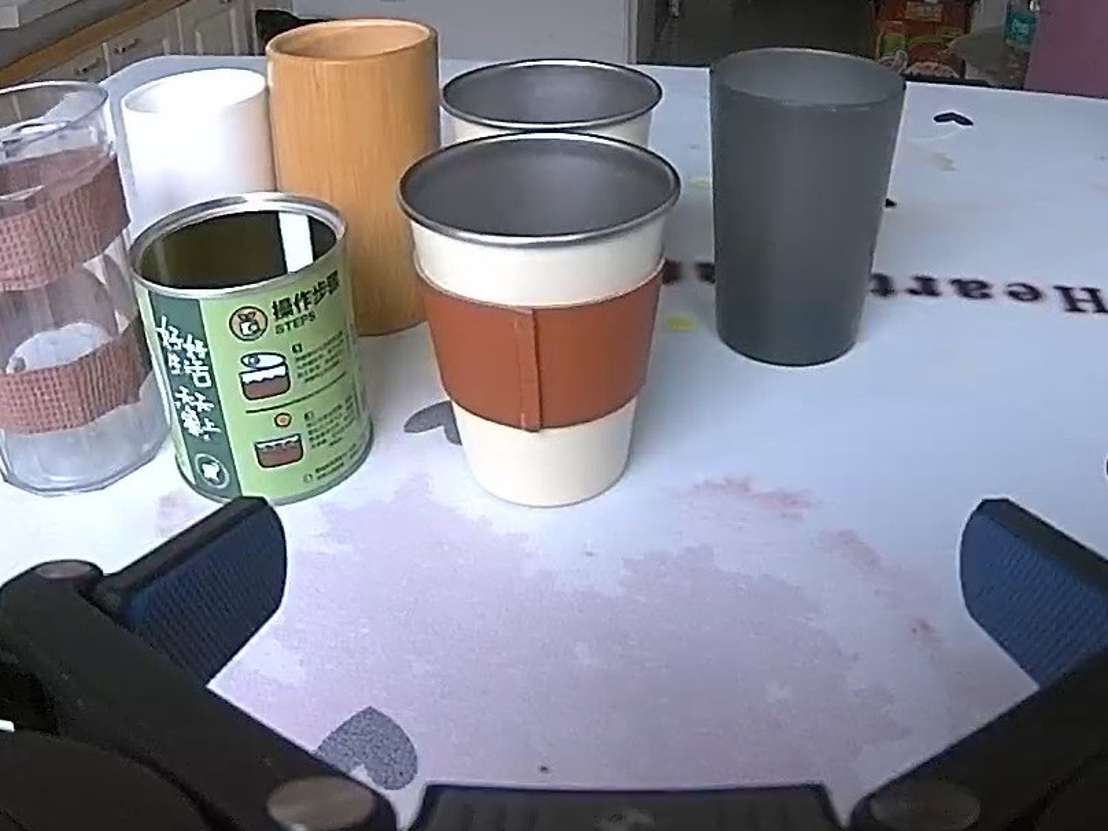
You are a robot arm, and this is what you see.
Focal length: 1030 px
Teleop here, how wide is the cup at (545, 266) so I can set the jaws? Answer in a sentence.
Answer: For the cup at (545, 266), the width is 2.7 in.
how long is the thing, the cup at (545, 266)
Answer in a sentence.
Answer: The physical length of the cup at (545, 266) comes to roughly 4.6 in.
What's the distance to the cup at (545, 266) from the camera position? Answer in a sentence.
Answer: Looking through the camera, the cup at (545, 266) is about 10.8 in away.
